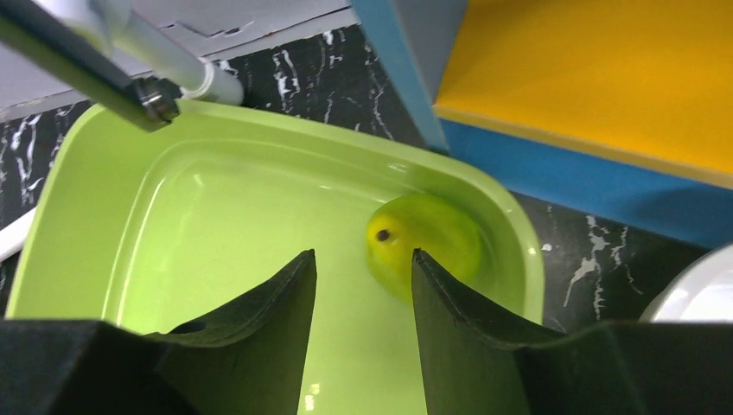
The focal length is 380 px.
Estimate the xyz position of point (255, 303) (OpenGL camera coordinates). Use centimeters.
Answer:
(-2.7, -2.2, -9.0)

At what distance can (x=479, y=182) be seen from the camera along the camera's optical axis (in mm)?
188

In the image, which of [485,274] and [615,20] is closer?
[615,20]

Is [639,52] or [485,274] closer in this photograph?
[639,52]

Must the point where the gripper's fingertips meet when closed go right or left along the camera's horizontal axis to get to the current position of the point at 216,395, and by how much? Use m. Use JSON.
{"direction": "left", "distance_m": 0.021}

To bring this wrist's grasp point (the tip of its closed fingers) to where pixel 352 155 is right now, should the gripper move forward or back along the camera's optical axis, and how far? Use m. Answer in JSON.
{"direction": "forward", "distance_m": 0.081}

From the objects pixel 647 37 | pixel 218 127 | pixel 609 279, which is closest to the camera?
pixel 647 37

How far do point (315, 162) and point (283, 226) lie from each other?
2.46 inches

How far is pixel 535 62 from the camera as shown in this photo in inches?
4.96

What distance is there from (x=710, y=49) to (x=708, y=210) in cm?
14.2

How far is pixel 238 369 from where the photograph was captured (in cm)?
6.2

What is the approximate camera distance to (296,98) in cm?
31.9

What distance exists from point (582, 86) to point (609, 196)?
13.6cm

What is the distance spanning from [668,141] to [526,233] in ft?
0.247

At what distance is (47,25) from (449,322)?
6.78 inches

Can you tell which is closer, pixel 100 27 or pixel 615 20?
pixel 615 20

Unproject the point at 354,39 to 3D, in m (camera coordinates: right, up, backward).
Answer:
(-0.010, 0.143, -0.310)

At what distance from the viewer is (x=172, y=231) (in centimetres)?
33.8

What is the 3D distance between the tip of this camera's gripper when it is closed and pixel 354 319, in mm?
143

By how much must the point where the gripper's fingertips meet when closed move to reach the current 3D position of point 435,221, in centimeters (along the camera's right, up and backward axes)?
(3.9, 1.3, -5.7)

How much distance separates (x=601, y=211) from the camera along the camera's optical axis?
233 mm

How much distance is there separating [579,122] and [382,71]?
0.205m

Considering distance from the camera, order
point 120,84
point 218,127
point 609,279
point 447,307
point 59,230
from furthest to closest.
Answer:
1. point 59,230
2. point 218,127
3. point 609,279
4. point 120,84
5. point 447,307

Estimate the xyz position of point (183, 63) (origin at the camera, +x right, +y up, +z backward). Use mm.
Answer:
(-131, 105, -265)

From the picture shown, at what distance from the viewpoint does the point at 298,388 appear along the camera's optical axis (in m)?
0.116

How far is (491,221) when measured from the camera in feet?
0.687

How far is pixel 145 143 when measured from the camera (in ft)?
1.019
